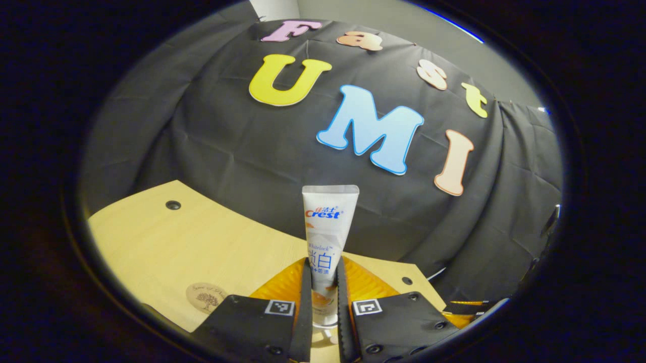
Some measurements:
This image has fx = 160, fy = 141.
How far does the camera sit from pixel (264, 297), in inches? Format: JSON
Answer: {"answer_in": 2.7}
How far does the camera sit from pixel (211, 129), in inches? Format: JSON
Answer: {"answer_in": 23.7}
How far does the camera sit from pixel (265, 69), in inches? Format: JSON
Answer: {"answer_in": 22.6}
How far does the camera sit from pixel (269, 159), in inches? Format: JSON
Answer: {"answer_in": 25.4}
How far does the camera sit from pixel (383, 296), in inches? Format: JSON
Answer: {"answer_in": 2.8}
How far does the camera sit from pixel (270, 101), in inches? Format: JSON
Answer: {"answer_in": 24.2}
